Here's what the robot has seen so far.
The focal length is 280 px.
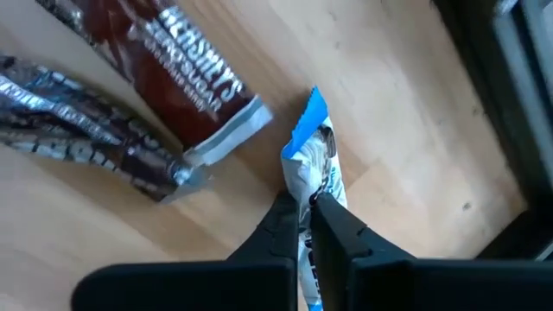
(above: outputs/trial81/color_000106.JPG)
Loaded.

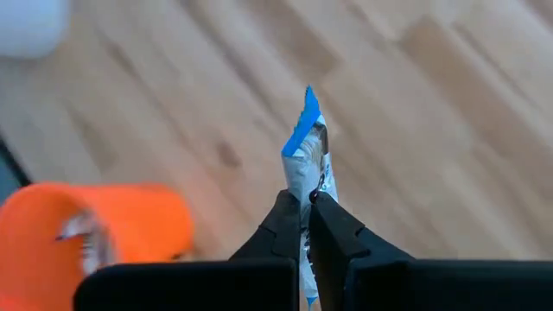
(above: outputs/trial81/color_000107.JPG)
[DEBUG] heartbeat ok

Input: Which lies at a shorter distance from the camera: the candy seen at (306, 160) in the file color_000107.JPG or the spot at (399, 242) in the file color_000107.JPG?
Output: The candy seen at (306, 160) in the file color_000107.JPG, I think.
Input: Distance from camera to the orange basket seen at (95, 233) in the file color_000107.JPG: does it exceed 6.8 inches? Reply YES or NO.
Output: YES
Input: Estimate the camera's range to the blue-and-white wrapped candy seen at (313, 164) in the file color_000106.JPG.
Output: Around 3.9 inches.
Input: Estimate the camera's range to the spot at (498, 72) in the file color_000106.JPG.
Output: Looks like 4.5 inches.
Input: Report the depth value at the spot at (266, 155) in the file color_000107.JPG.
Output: It's about 11.6 inches away.
